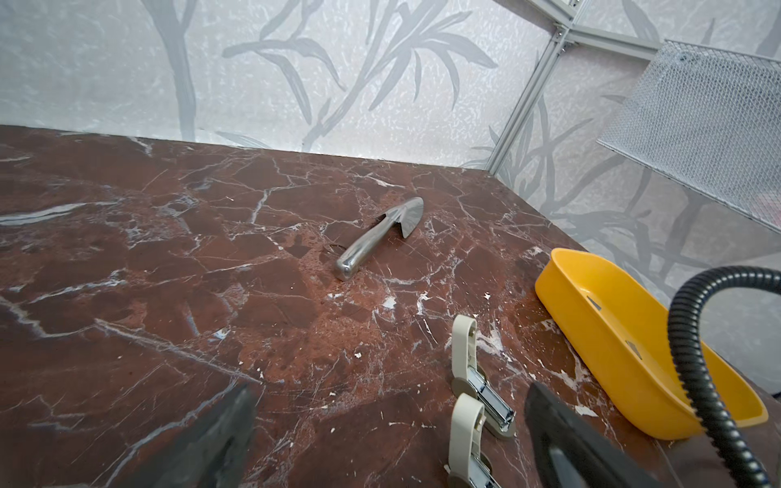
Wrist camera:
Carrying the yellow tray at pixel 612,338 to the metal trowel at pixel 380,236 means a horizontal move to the left in the frame.
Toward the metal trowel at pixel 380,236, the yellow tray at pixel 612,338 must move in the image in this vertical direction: up.
